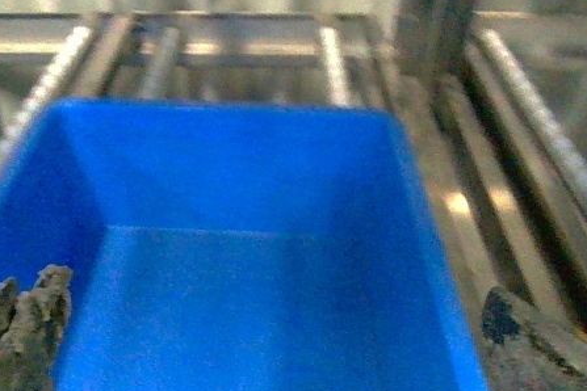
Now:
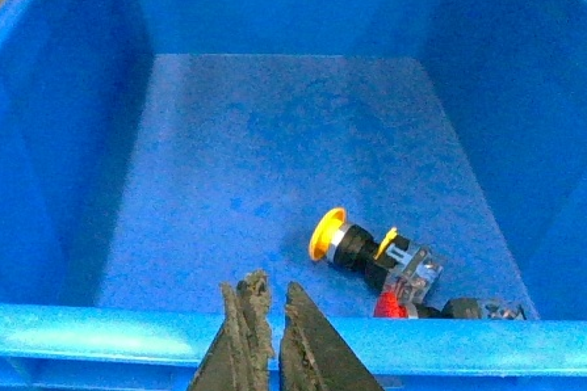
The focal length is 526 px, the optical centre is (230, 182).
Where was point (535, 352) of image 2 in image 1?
out of view
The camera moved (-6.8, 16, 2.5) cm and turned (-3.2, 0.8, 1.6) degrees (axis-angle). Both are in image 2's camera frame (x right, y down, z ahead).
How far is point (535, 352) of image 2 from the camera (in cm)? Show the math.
Match in image 1: out of view, so can't triangulate
Depth by eye ≈ 13.1 cm
